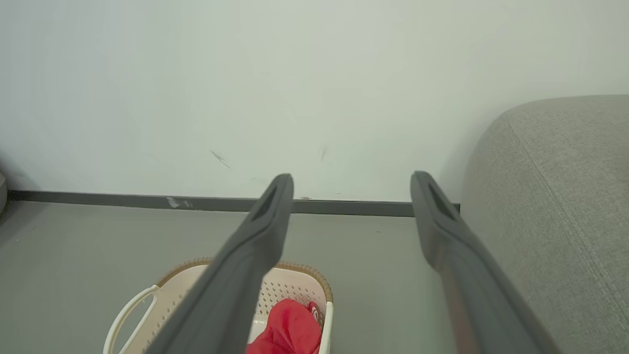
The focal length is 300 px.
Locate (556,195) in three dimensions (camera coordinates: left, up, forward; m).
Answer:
(-0.239, -0.019, 0.270)

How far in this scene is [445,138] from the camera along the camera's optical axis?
0.547 m

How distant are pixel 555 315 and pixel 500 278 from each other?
0.822ft

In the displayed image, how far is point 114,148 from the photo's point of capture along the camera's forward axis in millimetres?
765

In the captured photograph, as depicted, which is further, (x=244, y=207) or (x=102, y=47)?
(x=244, y=207)

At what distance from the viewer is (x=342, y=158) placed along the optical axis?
0.632 metres

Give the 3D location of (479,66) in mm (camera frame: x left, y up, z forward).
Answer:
(-266, 177, 448)

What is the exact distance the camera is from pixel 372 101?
20.91 inches

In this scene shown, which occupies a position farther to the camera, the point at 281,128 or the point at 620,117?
the point at 281,128

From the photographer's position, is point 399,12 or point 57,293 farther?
point 57,293

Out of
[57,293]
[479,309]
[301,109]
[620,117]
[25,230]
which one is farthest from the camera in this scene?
[25,230]

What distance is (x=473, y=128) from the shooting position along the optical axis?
518mm

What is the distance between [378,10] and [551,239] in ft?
1.244

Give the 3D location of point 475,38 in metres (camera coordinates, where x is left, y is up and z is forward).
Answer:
(-0.246, 0.212, 0.423)

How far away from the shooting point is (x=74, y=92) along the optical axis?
0.674 metres

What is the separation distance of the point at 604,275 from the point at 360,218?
538 millimetres

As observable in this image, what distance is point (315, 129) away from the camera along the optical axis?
23.55 inches

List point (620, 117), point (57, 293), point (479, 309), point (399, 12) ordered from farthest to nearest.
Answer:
point (57, 293)
point (399, 12)
point (620, 117)
point (479, 309)

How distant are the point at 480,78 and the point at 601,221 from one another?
1.014 feet

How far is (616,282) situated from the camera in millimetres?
194

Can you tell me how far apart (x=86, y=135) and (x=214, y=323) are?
0.892 m

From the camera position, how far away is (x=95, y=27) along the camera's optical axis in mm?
560

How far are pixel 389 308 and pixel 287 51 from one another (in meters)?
0.501
